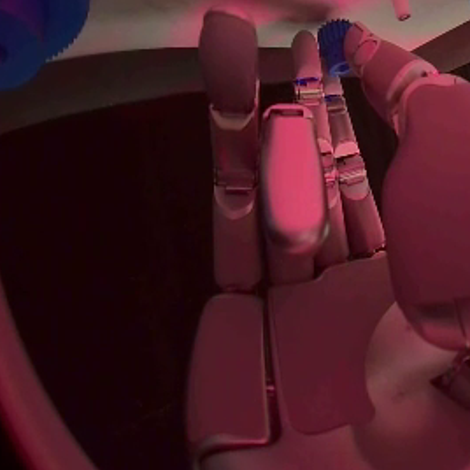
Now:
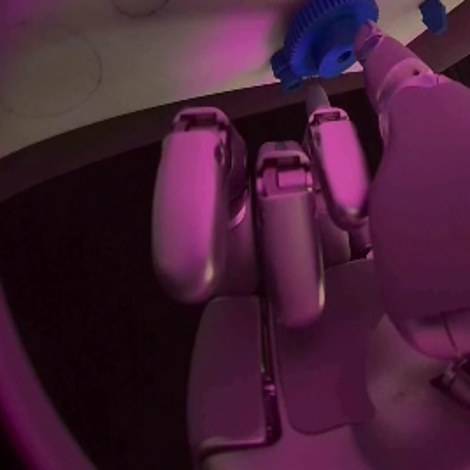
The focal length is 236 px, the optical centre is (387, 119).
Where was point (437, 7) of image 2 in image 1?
out of view
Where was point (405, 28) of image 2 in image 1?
[448, 18]
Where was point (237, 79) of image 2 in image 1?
[268, 35]
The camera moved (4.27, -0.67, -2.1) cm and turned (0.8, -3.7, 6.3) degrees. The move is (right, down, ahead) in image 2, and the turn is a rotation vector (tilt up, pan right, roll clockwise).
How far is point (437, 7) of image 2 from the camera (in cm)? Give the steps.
In image 1: out of view, so can't triangulate
Depth by eye ≈ 18.2 cm
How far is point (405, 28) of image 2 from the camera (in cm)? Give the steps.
In image 1: (448, 18)
Lens distortion: too large to triangulate
Depth by eye ≈ 22.5 cm
